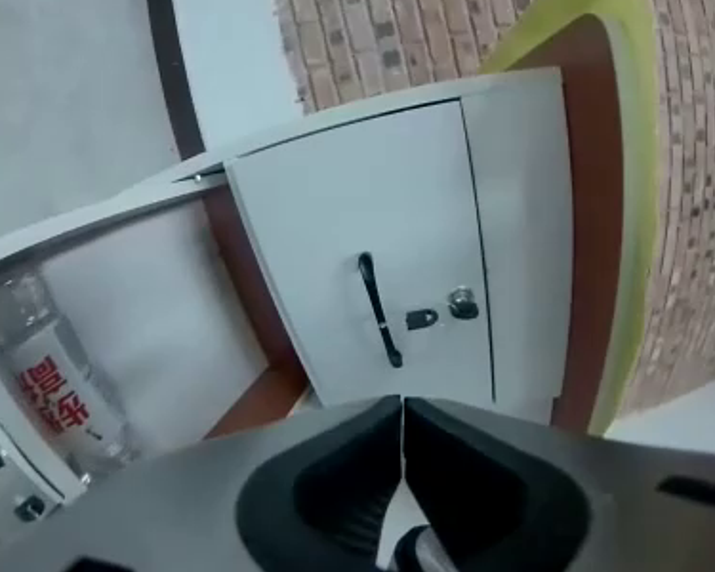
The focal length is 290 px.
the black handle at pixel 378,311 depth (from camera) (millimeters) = 229
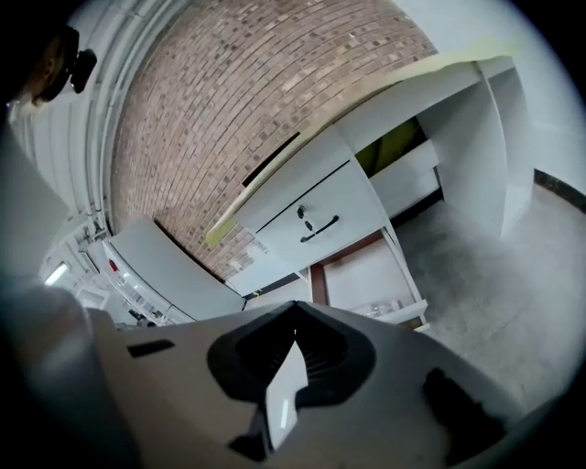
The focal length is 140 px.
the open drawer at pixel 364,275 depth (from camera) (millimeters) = 443
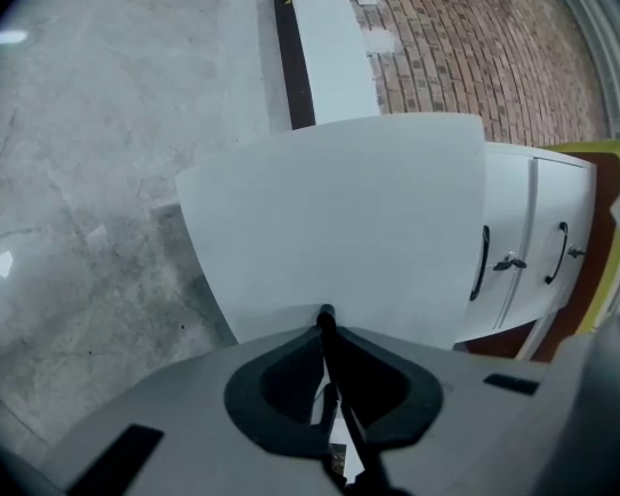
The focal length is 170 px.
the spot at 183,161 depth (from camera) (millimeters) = 182
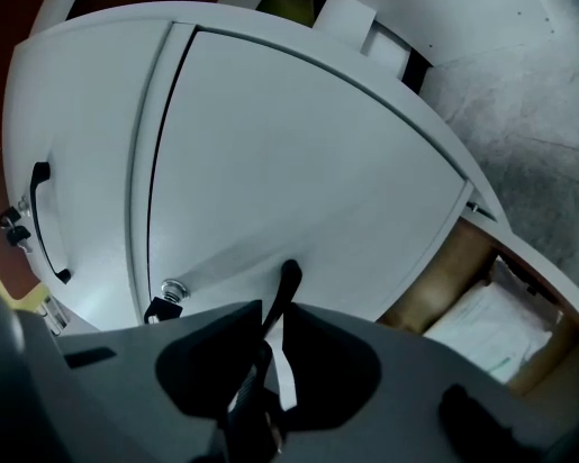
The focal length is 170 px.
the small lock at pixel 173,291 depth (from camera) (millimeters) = 97
